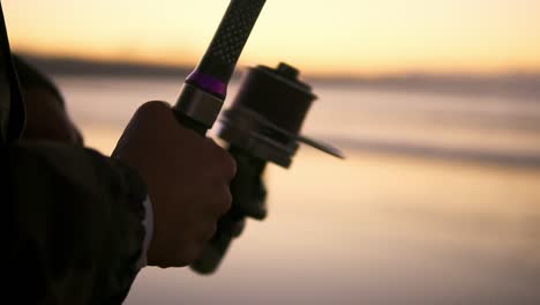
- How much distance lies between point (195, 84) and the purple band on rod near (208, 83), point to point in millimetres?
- ~9 millimeters
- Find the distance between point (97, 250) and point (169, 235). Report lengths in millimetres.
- ~89 millimeters
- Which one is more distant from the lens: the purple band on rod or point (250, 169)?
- point (250, 169)
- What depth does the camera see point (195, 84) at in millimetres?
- ~952 millimeters
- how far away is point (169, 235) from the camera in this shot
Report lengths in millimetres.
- ~931 millimeters
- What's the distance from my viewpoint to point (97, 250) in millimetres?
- ~850 millimeters
